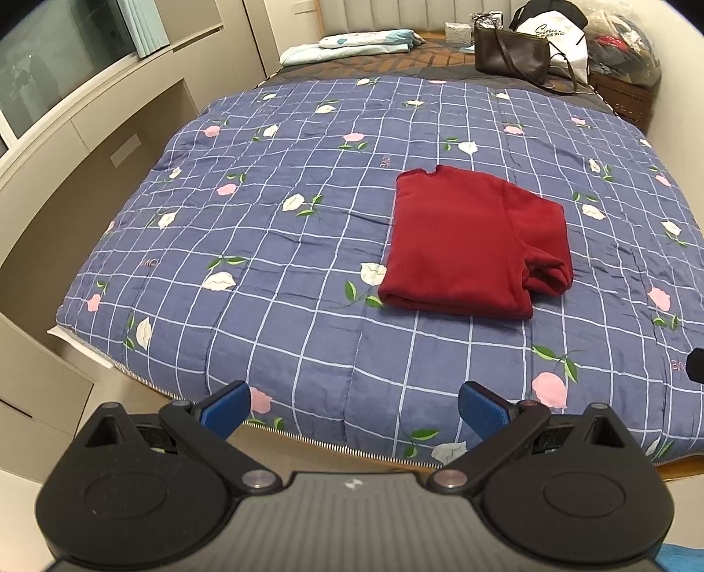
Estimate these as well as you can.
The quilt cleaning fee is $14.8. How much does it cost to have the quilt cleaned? $14.8
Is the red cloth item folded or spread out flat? Folded
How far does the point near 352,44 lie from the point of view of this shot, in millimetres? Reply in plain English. The range from the camera to the point near 352,44 is 1187 mm.
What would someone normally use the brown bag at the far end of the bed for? It is normally used for carrying personal belongings.
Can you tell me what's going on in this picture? A two-fingered gripper is in front of a bed with a blue checked, flowered quilt, with a piece of red fabric lying on it and bags at the far end.
